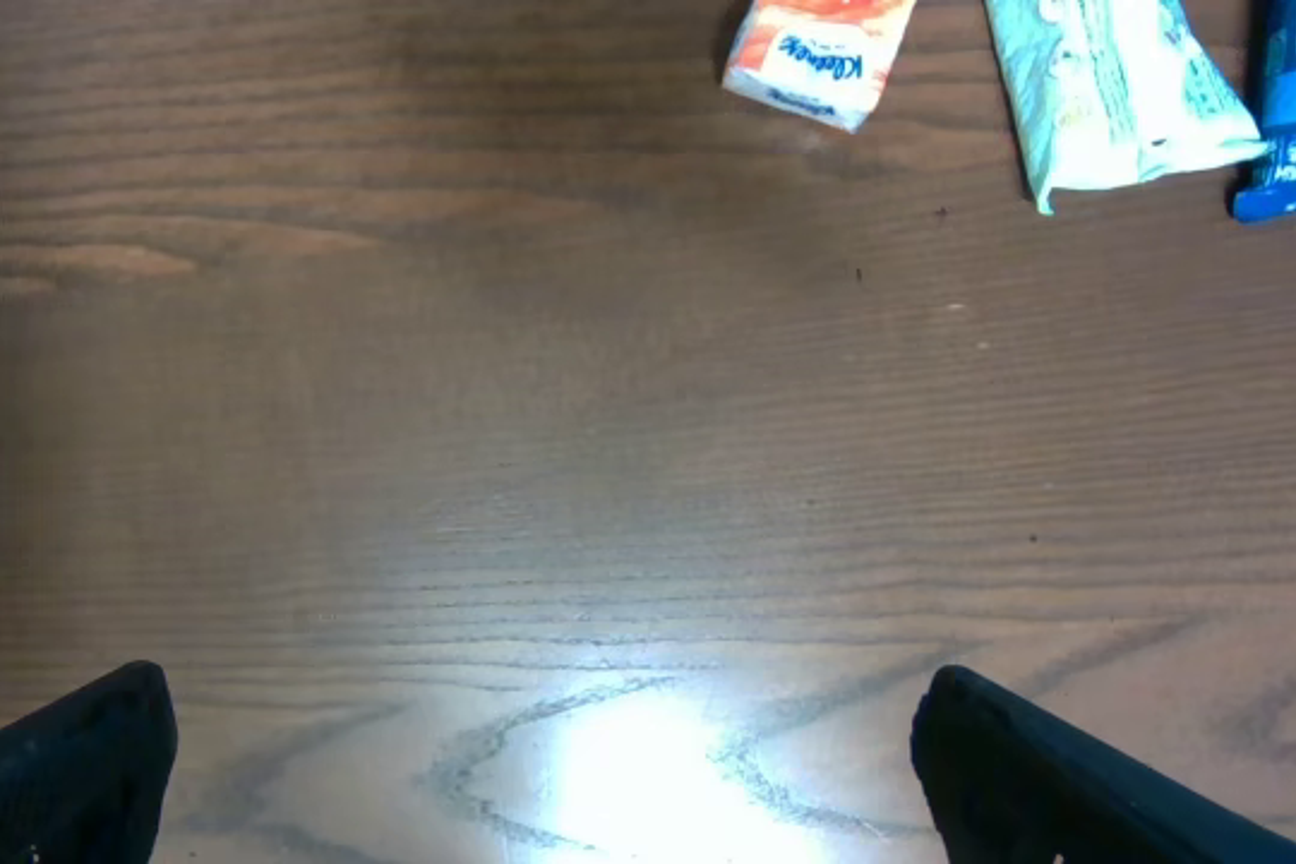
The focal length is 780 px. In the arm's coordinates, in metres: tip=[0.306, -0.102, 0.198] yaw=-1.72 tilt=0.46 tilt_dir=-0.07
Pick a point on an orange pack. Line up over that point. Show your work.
Orange pack: at (817, 56)
Going straight down, the gripper lands at: (556, 521)
Error right in the image ≈ 0.088 m
Error up in the image ≈ 0.165 m
Image right, in the arm's axes = (cos(yaw), sin(yaw)) = (cos(-1.72), sin(-1.72)) = (-0.149, -0.989)
Image up, in the arm's axes = (-sin(yaw), cos(yaw)) = (0.989, -0.149)
Move = error right × image right + error up × image up = 0.088 × (-0.149, -0.989) + 0.165 × (0.989, -0.149) = (0.150, -0.112) m
Target = tip + move = (0.306, -0.102) + (0.150, -0.112) = (0.456, -0.214) m
Distance to move = √(0.150² + (-0.112)²) = 0.187 m
Lined up before the move (within 0.02 m)? 0.187 ≥ 0.02, so no
